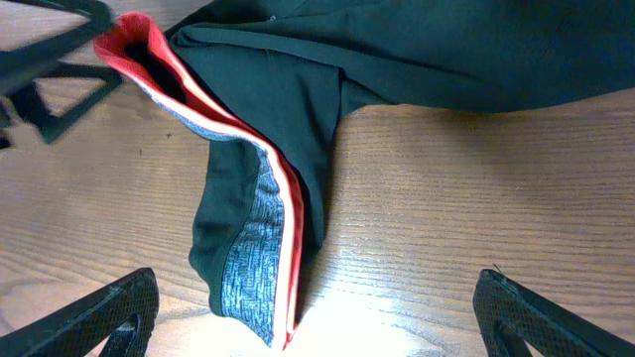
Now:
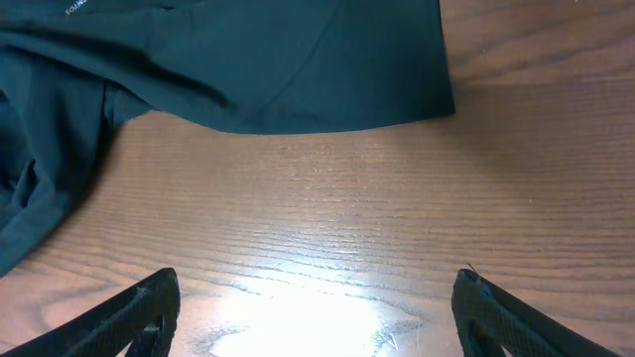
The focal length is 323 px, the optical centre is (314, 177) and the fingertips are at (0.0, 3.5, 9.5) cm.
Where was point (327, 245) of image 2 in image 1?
[350, 269]
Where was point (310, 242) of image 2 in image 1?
[334, 264]
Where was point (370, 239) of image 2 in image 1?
[393, 265]
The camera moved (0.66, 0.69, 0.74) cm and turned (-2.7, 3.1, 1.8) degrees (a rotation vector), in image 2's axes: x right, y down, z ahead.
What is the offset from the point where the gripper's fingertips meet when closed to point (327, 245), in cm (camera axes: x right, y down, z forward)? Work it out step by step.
In image 1: (350, 269)
Lens distortion: small
Without the rotation = (350, 269) rotated by (2.7, -3.1, -1.8) degrees = (335, 251)
Shift in x = 335 - 327 = 8 px, too small to triangulate
Estimated depth: about 26.0 cm
Right of the camera = (x - centre x) * depth / focal length = (327 - 314) * 26.0 / 323 = 1.0 cm
Down from the camera = (y - centre y) * depth / focal length = (245 - 177) * 26.0 / 323 = 5.5 cm
From the fingertips = (right, down, depth) - fingertips = (1.0, 5.5, 26.0) - (0.0, 3.5, 9.5) = (1.0, 2.0, 16.5) cm
Is that point where the fingertips would close? no
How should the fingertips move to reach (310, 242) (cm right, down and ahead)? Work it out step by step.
In image 1: (334, 264)
Lens distortion: small
Without the rotation = (334, 264) rotated by (2.7, -3.1, -1.8) degrees = (319, 247)
Shift in x = 319 - 310 = 9 px, too small to triangulate
Estimated depth: about 26.4 cm
Right of the camera = (x - centre x) * depth / focal length = (310 - 314) * 26.4 / 323 = -0.3 cm
Down from the camera = (y - centre y) * depth / focal length = (242 - 177) * 26.4 / 323 = 5.3 cm
From the fingertips = (right, down, depth) - fingertips = (-0.3, 5.3, 26.4) - (0.0, 3.5, 9.5) = (-0.3, 1.8, 16.9) cm
Is that point where the fingertips would close? no
